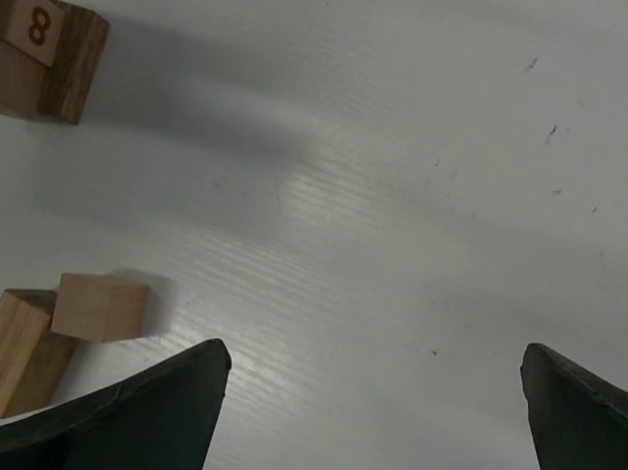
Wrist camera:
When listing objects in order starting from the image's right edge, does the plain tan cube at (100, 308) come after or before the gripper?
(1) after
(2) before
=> 1
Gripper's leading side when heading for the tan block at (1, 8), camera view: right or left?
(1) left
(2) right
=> 1
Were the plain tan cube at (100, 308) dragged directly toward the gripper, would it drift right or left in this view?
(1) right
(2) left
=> 1
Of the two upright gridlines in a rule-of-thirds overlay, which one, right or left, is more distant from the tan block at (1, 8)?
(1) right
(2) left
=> 1
